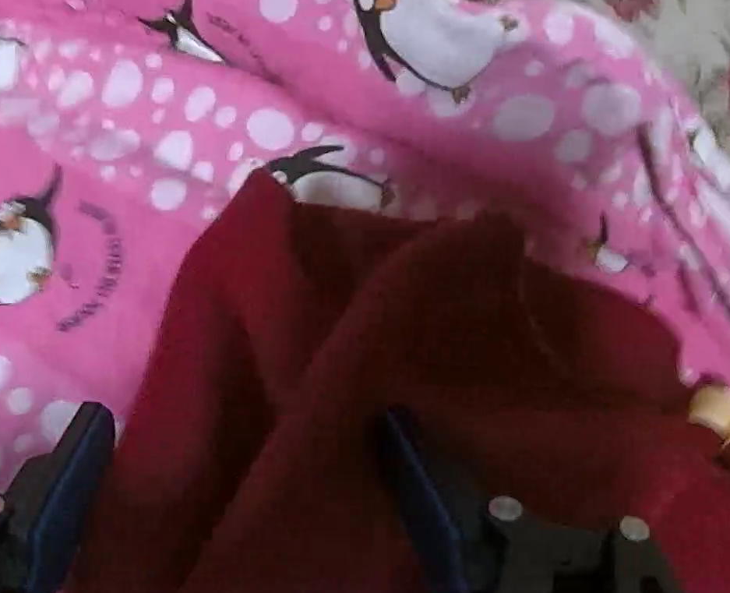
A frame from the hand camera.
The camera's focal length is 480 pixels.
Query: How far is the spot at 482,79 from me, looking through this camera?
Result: approx. 139mm
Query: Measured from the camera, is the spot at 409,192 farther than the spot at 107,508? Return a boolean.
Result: true
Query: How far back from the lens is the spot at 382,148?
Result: approx. 176mm
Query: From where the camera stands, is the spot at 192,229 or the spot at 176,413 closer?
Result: the spot at 176,413
